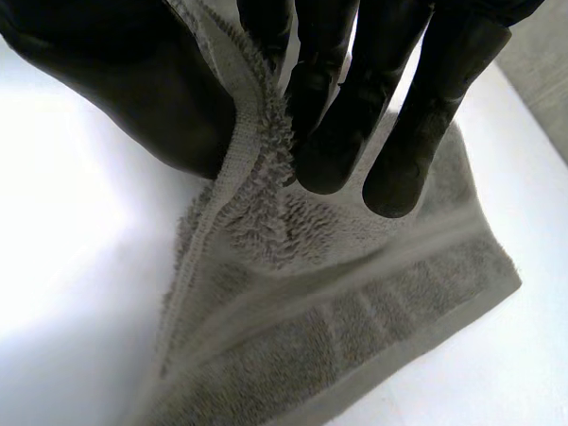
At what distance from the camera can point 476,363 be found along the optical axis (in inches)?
14.88

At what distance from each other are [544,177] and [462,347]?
36.4 centimetres

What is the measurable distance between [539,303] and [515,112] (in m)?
0.350

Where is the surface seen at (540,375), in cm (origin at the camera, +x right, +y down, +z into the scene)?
(27.4, 17.4, 40.1)

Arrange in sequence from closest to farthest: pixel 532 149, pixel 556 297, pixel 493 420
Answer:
pixel 493 420, pixel 556 297, pixel 532 149

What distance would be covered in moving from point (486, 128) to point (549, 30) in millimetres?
222

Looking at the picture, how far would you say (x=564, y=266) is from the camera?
502 mm

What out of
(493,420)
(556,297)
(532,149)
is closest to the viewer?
(493,420)

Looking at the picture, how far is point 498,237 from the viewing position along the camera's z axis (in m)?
0.476

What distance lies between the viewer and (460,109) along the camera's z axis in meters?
0.577

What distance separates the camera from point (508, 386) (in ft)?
1.250

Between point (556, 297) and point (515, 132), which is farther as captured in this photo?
point (515, 132)

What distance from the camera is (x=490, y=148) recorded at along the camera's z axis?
0.558 metres

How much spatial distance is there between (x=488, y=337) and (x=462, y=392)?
0.069m

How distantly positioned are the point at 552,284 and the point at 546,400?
0.150 metres

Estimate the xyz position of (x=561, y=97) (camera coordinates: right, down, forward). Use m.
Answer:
(0.459, -0.191, 0.623)

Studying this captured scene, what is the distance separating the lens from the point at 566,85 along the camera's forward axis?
2.023ft

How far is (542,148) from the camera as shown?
0.622m

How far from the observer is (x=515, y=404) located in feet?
1.227

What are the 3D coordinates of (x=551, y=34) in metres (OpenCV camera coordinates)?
(0.443, -0.296, 0.626)

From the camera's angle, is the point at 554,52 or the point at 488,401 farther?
the point at 554,52

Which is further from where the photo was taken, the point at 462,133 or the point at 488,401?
the point at 462,133

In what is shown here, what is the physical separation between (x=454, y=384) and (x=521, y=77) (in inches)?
22.52
